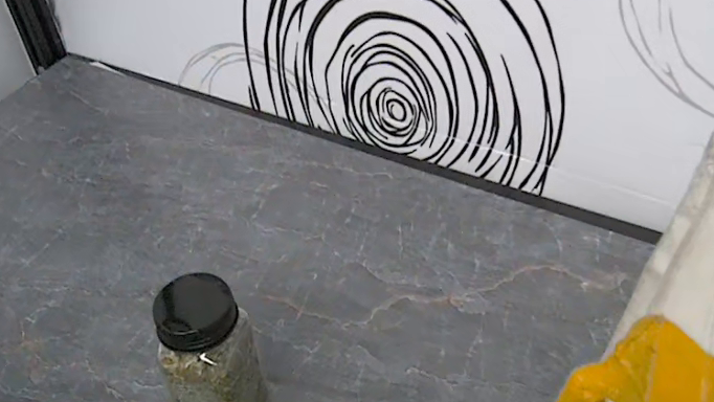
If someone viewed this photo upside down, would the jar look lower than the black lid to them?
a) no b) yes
a) no
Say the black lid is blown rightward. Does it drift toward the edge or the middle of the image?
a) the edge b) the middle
b) the middle
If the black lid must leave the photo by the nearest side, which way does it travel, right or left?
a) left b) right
a) left
